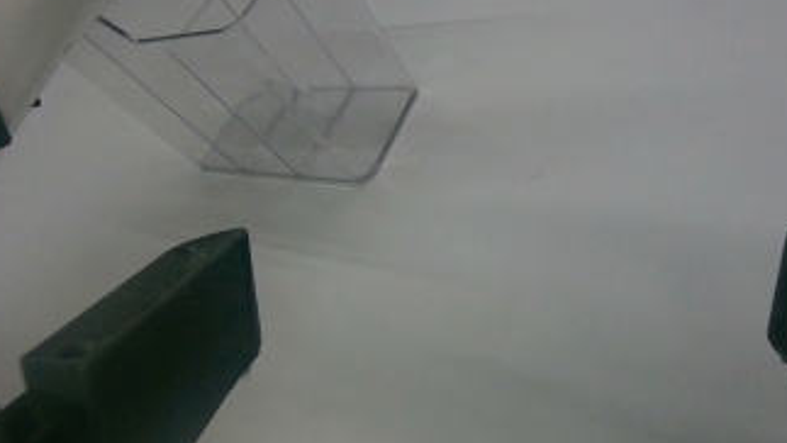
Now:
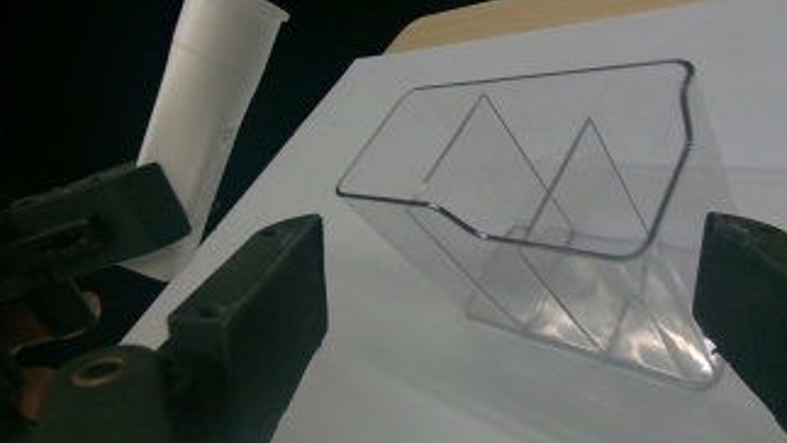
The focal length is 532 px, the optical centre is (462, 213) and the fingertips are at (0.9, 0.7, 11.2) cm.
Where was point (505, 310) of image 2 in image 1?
[230, 158]
